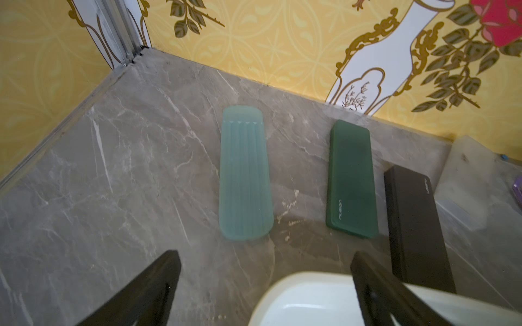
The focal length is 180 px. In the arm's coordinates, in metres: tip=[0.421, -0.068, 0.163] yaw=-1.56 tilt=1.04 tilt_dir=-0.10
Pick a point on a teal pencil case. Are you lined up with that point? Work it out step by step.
Teal pencil case: pixel (244, 172)
Going straight down, the gripper lands at: (241, 272)
Error right in the image ≈ -0.003 m
Error up in the image ≈ 0.132 m
Image right, in the arm's axes = (cos(yaw), sin(yaw)) = (cos(-1.56), sin(-1.56)) = (0.011, -1.000)
Image up, in the arm's axes = (-sin(yaw), cos(yaw)) = (1.000, 0.011)
Move = error right × image right + error up × image up = -0.003 × (0.011, -1.000) + 0.132 × (1.000, 0.011) = (0.132, 0.004) m
Goal = tip + move = (0.421, -0.068) + (0.132, 0.004) = (0.553, -0.064) m
Distance to move = √(0.132² + 0.004²) = 0.132 m
Lined up (within 0.02 m)? 0.132 ≥ 0.02, so no
